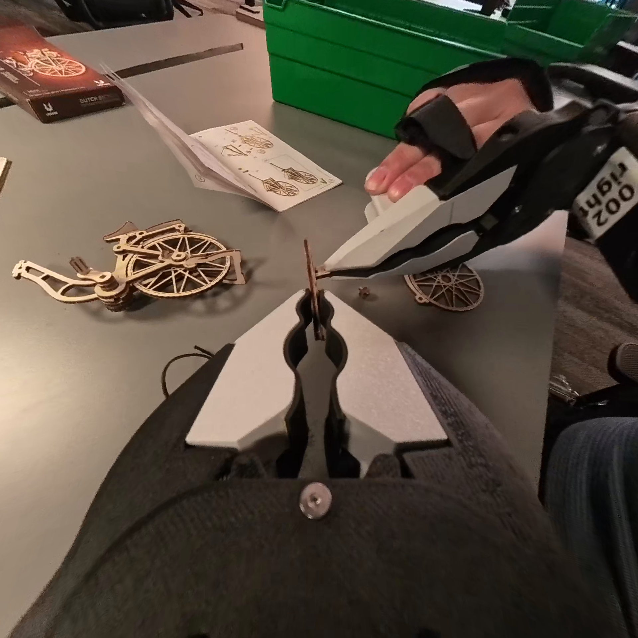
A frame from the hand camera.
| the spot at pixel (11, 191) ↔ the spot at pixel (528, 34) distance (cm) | 106.4 |
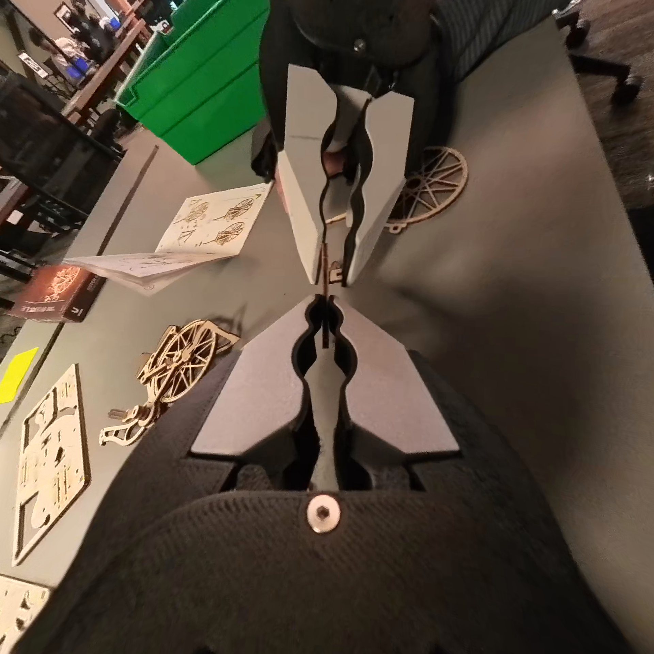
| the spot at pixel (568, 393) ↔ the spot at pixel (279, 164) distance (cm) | 16.4 |
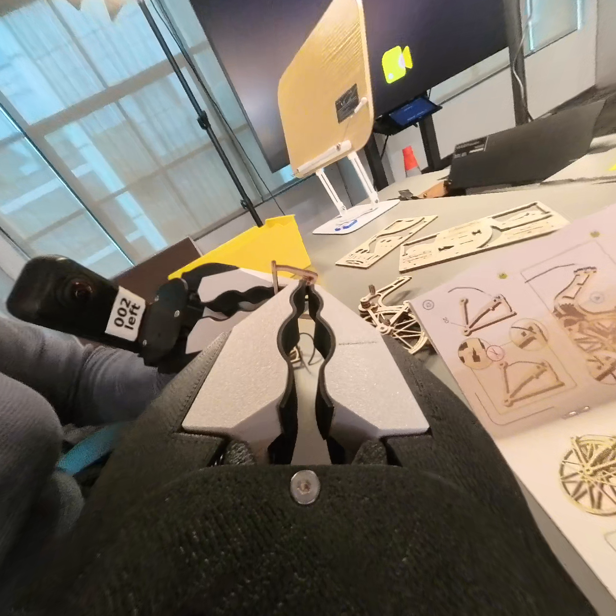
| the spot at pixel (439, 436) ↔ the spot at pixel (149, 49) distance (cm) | 346.9 |
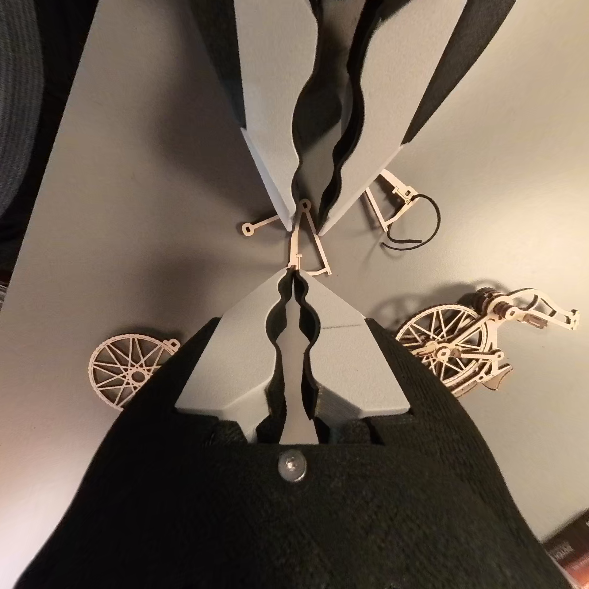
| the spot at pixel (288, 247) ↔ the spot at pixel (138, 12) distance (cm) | 13.8 |
